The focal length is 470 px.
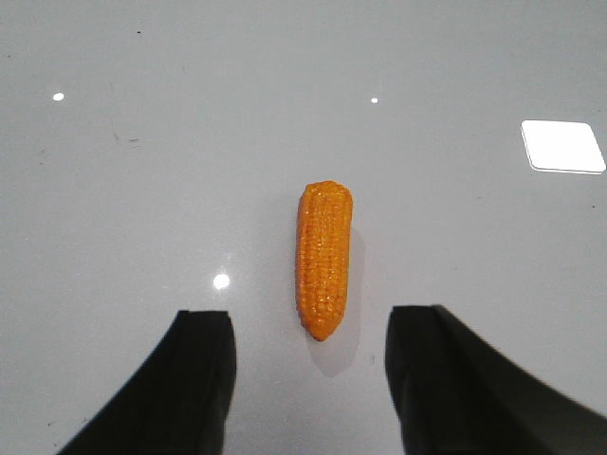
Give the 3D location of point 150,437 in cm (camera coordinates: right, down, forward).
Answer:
(-2.3, 3.4, 7.4)

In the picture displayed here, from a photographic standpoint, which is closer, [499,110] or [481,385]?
[481,385]

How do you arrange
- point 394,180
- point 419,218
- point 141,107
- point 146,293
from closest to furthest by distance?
point 146,293 → point 419,218 → point 394,180 → point 141,107

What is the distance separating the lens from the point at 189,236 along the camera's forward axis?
16.15 inches

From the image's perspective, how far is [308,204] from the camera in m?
0.375

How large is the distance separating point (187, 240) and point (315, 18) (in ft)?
1.266

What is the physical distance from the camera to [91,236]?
0.413m

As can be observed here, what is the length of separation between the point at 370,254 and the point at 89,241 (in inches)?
9.59

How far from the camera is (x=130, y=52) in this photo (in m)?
0.598

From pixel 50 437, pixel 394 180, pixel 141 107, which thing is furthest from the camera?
pixel 141 107

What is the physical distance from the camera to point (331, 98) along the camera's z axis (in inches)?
20.74

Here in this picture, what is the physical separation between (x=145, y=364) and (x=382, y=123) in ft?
1.444

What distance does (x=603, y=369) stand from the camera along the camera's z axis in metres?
0.327

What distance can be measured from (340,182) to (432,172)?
0.293 feet

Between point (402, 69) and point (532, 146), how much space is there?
6.91 inches

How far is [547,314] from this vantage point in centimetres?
35.4

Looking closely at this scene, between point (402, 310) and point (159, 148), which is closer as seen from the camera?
point (402, 310)

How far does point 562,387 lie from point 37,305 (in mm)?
392

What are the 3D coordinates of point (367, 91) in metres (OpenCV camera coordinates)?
(0.076, -0.142, 0.532)

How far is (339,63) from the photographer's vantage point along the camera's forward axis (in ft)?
1.861

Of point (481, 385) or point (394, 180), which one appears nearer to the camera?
point (481, 385)

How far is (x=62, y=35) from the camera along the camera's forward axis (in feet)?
2.063

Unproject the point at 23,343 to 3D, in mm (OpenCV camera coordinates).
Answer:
(-207, 95, 352)
